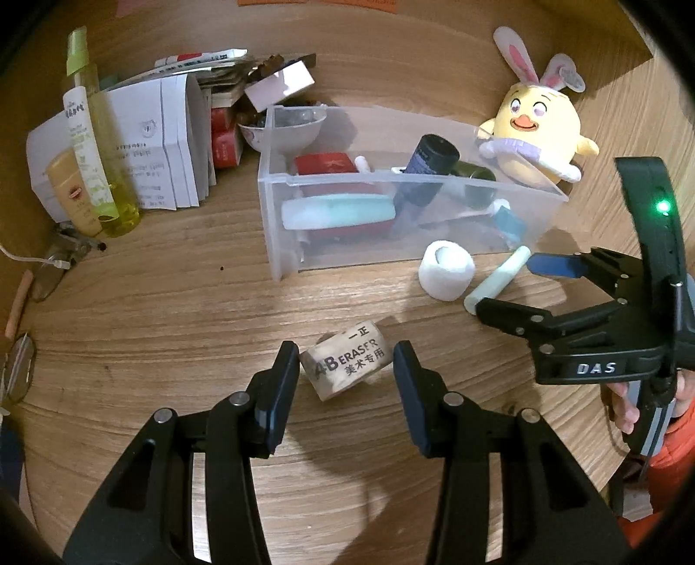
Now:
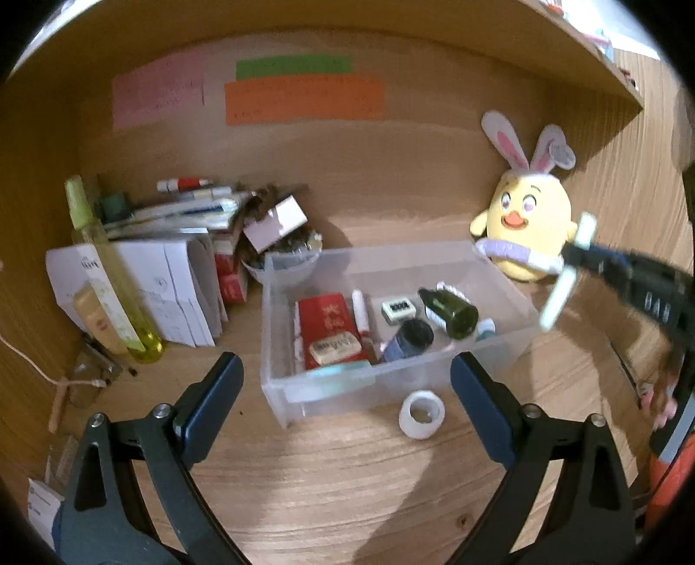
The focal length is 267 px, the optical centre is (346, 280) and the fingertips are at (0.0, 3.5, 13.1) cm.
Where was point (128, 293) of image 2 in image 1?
[110, 150]
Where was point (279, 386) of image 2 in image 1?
[278, 181]
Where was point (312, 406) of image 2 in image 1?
[313, 250]
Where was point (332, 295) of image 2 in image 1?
[336, 153]
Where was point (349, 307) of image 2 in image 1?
[354, 164]
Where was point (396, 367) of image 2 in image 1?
[422, 180]
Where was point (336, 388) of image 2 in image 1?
[347, 211]
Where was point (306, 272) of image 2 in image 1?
[309, 134]
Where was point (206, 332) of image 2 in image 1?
[192, 188]
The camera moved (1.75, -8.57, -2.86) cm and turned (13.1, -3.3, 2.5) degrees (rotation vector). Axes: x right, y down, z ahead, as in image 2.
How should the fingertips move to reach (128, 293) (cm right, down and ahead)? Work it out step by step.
Match in image 1: (110, 150)
Lens distortion: too large to triangulate
Depth ≈ 20.5 cm
Right of the camera ≈ -22.3 cm
Down from the camera ≈ 1.4 cm
Offset = (right, down, depth) - fingertips = (-22.3, 1.4, 20.5) - (0.0, 3.5, 13.1) = (-22.3, -2.1, 7.4) cm
Is that point where the fingertips would close? no
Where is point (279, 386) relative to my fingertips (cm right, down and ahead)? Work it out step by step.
Match in image 1: (278, 181)
Lens distortion: too large to triangulate
Depth ≈ 15.6 cm
Right of the camera ≈ -4.3 cm
Down from the camera ≈ 6.7 cm
Offset = (right, down, depth) - fingertips = (-4.3, 6.7, 15.6) - (0.0, 3.5, 13.1) = (-4.3, 3.2, 2.5) cm
Is that point where the fingertips would close? no
